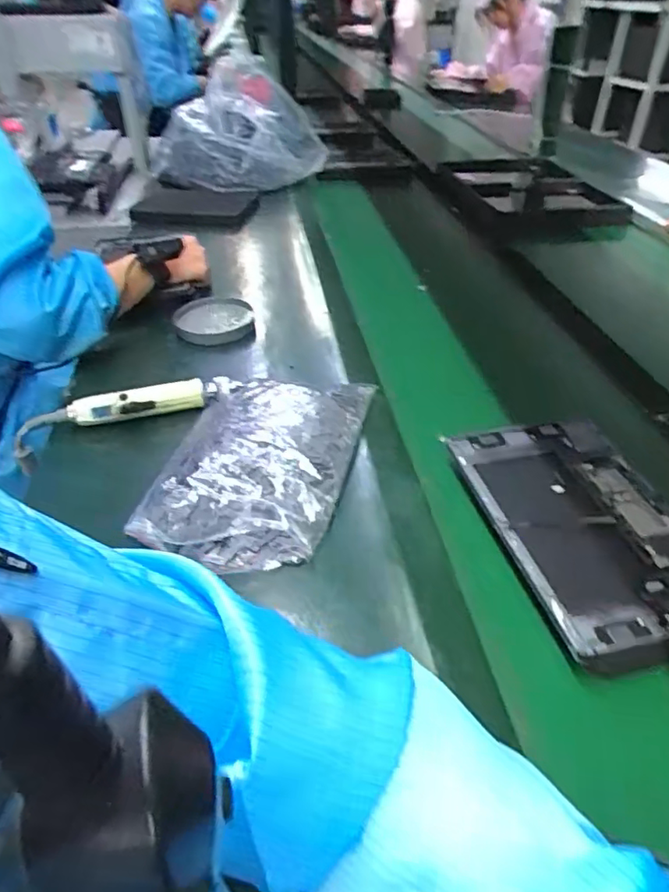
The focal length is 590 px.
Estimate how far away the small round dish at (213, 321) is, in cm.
82.2
